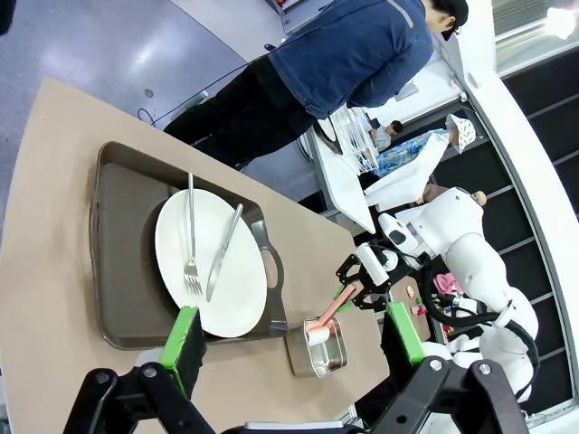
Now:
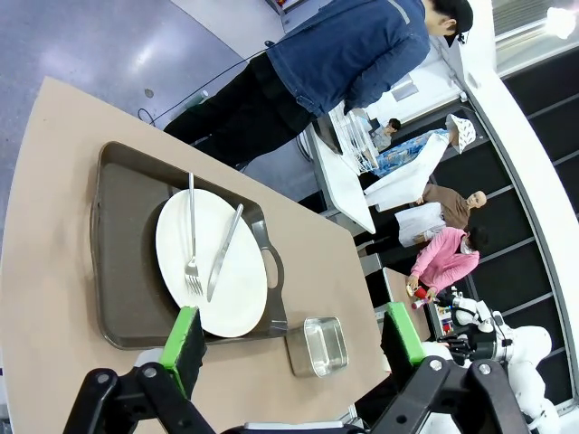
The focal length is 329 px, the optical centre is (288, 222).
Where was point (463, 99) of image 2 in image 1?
[463, 99]
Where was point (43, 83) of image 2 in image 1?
[42, 83]
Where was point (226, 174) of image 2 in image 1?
[226, 175]
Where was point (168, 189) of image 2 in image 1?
[168, 189]
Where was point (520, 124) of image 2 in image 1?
[520, 124]
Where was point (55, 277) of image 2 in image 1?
[54, 277]
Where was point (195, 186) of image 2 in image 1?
[195, 186]
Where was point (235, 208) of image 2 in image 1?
[235, 208]
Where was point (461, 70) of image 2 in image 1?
[461, 70]
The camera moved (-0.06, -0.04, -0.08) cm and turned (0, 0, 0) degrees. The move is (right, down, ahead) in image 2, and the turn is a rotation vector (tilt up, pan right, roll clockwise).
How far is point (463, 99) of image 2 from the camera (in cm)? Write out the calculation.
Same point in image 1: (463, 99)
Lens distortion: too large to triangulate
Depth ≈ 401.0 cm
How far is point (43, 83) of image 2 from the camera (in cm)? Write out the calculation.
Same point in image 1: (42, 83)
Lens distortion: too large to triangulate
Depth ≈ 35.0 cm
